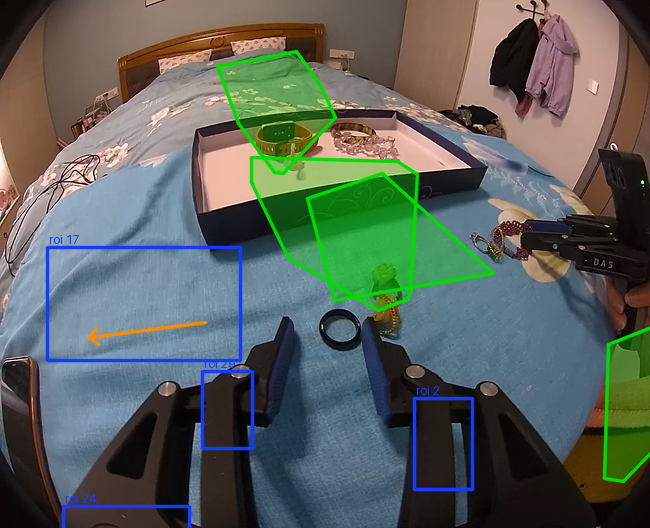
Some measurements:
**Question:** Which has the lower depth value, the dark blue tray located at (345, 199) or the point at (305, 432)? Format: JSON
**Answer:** {"estimate": "point at (305, 432)"}

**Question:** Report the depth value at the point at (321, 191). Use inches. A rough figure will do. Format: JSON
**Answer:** {"estimate_in": 7}

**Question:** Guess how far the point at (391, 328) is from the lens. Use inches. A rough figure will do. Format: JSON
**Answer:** {"estimate_in": 5}

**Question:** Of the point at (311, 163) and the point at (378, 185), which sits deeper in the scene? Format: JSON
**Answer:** {"estimate": "point at (311, 163)"}

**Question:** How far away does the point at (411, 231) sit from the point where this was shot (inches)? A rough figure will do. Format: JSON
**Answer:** {"estimate_in": 7}

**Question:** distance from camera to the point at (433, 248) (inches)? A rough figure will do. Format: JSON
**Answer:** {"estimate_in": 7}

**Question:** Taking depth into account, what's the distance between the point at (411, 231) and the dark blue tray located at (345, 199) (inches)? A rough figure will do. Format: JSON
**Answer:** {"estimate_in": 2}

